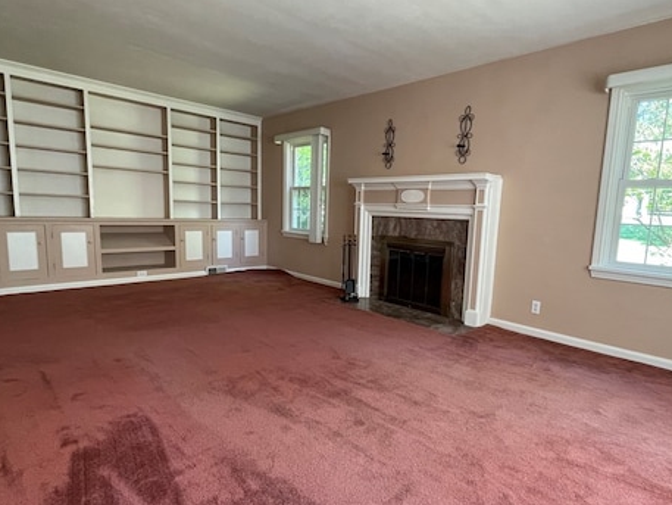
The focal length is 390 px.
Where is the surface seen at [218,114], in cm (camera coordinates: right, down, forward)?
(-187, -222, 649)

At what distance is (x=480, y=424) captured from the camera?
6.90 feet

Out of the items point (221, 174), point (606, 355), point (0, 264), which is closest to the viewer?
point (606, 355)

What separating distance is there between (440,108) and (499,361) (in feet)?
9.23

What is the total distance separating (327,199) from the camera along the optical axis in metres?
5.89

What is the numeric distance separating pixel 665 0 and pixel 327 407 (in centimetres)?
357

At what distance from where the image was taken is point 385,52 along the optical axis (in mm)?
3798

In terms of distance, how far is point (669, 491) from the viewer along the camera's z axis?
5.23 feet

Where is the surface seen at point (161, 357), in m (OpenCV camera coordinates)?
(-1.32, 0.80, 3.03)

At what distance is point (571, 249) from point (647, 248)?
554mm

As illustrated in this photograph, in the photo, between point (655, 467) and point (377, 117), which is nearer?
point (655, 467)

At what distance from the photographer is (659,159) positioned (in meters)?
2.93

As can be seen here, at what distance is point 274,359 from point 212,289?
9.00ft

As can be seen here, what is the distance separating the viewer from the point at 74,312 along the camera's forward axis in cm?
416

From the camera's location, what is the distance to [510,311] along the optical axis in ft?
12.5

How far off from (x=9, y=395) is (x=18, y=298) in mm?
2889

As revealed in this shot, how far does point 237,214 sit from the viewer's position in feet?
23.7

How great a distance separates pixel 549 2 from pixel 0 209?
244 inches

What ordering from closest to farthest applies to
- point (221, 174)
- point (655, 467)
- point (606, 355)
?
1. point (655, 467)
2. point (606, 355)
3. point (221, 174)

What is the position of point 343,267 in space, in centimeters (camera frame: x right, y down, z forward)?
(13, 22, 561)

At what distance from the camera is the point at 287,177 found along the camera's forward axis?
6551 mm

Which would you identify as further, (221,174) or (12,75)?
(221,174)

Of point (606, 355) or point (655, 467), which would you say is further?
point (606, 355)
